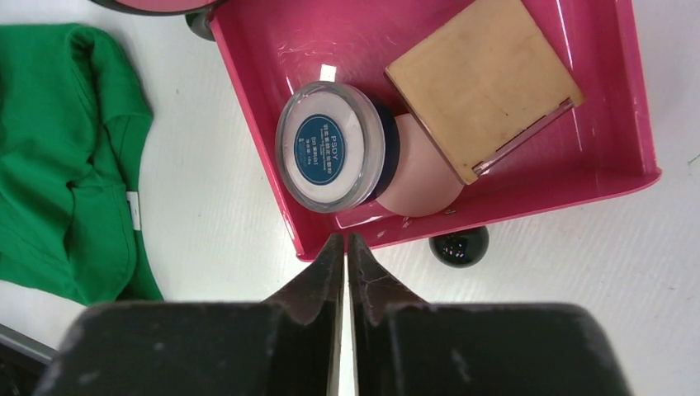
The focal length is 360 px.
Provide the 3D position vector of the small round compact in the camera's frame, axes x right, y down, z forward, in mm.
[-4, -23, 163]
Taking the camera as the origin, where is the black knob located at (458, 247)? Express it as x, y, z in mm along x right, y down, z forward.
[55, 24, 179]
